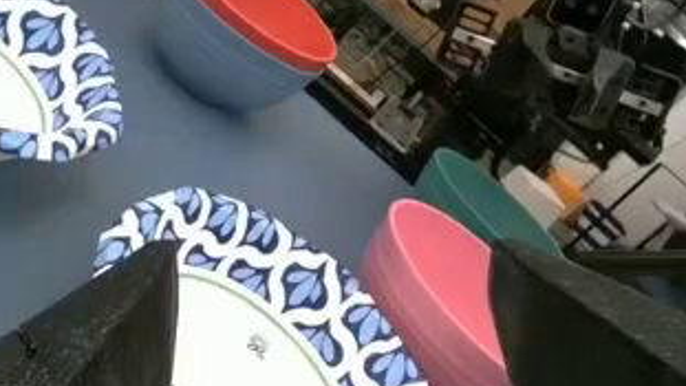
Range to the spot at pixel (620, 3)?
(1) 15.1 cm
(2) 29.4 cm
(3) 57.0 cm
(3) 57.0 cm
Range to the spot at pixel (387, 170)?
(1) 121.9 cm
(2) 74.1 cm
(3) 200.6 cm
(2) 74.1 cm
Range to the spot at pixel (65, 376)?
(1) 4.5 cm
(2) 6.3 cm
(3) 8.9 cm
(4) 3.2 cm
(2) 6.3 cm
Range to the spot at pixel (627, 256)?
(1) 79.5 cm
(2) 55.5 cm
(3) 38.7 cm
(1) 79.5 cm
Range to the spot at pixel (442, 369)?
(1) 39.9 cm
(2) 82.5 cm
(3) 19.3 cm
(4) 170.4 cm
(1) 39.9 cm
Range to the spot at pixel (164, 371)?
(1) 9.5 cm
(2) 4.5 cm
(1) 9.5 cm
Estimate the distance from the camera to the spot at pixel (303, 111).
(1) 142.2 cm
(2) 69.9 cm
(2) 69.9 cm
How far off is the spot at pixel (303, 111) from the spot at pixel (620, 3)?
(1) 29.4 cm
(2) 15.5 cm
(1) 29.4 cm
